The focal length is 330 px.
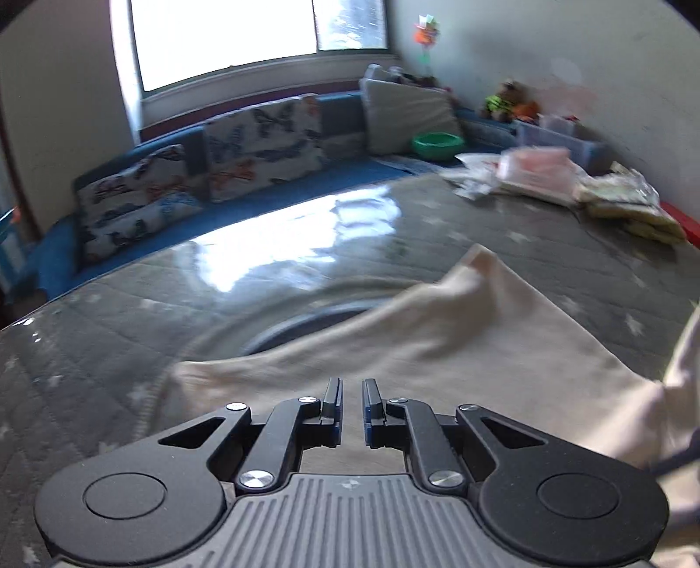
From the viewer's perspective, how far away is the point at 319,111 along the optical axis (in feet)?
4.907

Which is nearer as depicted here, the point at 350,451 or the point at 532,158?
the point at 350,451

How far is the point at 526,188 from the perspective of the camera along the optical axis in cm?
40.8

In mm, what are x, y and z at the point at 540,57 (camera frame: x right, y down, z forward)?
(1043, -1383, 1170)

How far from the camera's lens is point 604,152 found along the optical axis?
1.140 m

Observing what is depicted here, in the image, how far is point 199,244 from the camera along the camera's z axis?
0.383 m

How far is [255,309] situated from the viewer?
27.7 centimetres

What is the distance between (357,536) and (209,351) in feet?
0.754

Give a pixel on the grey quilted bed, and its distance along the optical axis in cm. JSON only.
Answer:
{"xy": [131, 315], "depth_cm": 28.7}

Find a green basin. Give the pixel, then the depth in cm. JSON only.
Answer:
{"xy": [438, 144], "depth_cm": 156.7}

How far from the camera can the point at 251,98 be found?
1735mm

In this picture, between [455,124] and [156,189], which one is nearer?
[156,189]

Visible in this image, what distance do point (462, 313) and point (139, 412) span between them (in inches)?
10.29

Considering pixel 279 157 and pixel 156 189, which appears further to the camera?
pixel 279 157

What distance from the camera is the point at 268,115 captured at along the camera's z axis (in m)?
1.389

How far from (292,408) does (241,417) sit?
0.056 ft

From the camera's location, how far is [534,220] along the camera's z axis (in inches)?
14.21

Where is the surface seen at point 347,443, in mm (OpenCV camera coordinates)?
(-3, 79, 177)

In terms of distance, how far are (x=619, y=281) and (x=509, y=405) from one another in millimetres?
219

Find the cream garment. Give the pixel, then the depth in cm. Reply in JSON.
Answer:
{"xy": [438, 341], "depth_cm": 23.0}
